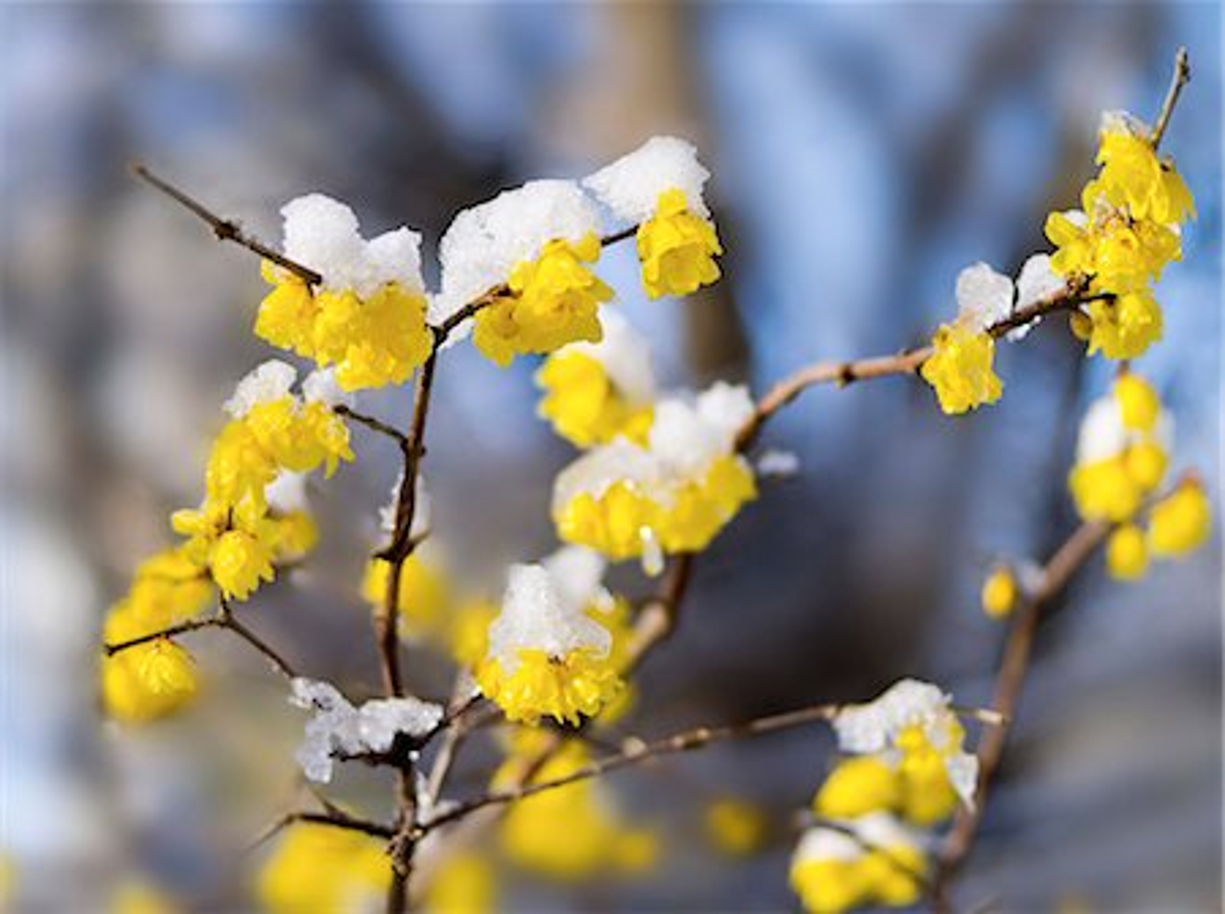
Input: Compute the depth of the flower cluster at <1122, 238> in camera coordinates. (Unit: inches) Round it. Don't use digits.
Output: sixteen inches
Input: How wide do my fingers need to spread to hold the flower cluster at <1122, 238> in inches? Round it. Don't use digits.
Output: one inch
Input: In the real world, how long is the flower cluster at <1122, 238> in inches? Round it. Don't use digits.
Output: two inches
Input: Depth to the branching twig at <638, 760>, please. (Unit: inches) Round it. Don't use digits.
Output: nineteen inches
